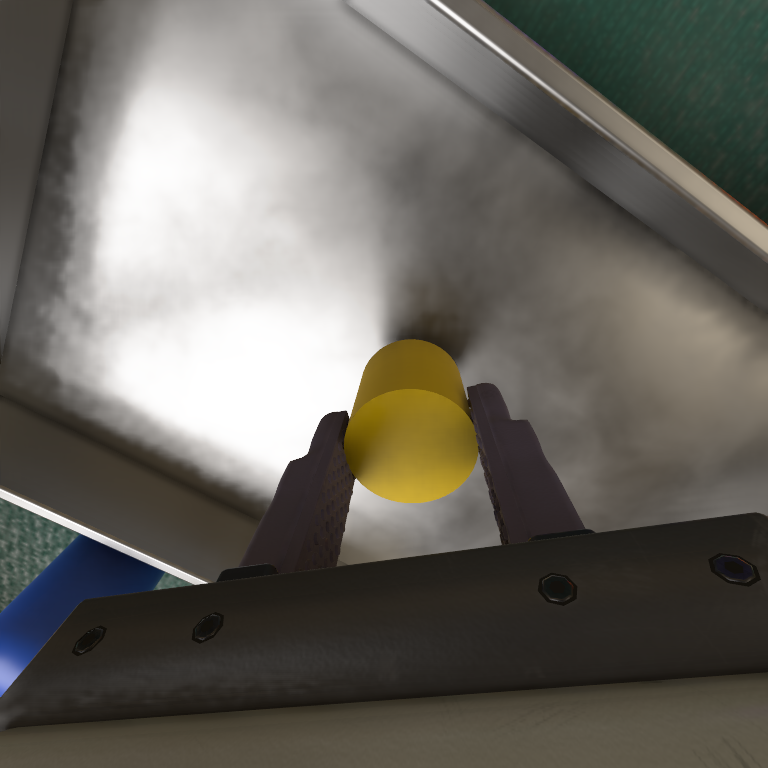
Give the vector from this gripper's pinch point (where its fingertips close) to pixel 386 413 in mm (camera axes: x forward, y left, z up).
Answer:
(-23, 9, 5)

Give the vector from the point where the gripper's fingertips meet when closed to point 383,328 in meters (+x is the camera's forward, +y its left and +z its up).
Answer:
(0.045, 0.010, 0.041)

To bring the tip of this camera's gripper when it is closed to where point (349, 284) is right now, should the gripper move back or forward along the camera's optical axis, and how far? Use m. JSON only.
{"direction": "forward", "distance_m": 0.037}

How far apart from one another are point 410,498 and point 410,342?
2.45 inches

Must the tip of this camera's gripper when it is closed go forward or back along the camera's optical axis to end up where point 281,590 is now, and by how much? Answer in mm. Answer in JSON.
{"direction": "back", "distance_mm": 88}

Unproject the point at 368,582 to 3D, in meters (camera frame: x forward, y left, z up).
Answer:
(0.061, 0.002, -0.030)

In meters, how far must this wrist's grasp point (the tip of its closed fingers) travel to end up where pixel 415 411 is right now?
0.03

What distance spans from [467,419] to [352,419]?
0.04 meters

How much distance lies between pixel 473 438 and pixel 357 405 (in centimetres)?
3.9

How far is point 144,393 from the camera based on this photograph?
0.722ft

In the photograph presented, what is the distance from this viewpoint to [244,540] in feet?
0.77

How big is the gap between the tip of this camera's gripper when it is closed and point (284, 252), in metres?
0.10

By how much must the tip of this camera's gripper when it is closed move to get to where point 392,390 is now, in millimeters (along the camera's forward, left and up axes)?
(-26, 7, 12)

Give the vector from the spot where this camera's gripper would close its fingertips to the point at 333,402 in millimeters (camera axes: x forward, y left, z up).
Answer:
(63, 37, 4)

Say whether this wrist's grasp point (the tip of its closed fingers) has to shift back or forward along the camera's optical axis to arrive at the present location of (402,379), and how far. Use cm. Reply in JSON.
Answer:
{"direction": "back", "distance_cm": 2.0}

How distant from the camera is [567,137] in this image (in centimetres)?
13.6

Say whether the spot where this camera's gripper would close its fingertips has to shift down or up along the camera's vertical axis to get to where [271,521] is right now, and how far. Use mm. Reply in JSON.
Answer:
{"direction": "down", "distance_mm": 20}

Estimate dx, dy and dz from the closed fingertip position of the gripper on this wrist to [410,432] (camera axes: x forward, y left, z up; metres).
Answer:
(-0.021, 0.002, -0.002)

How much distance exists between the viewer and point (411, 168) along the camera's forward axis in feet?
0.55

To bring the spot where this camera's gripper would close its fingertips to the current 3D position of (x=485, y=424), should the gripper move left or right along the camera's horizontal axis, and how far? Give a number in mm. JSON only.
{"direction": "right", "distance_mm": 19}
